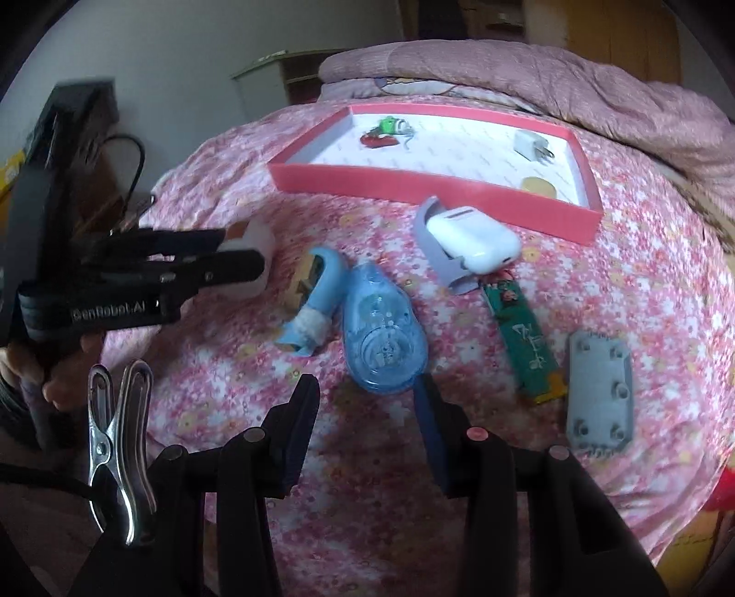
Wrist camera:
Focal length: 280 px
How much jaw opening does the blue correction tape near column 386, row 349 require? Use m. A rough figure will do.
0.04 m
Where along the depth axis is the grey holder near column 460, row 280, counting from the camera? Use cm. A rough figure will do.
14 cm
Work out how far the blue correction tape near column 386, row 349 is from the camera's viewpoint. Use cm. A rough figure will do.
13 cm
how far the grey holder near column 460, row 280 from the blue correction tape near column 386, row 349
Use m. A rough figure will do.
0.05 m
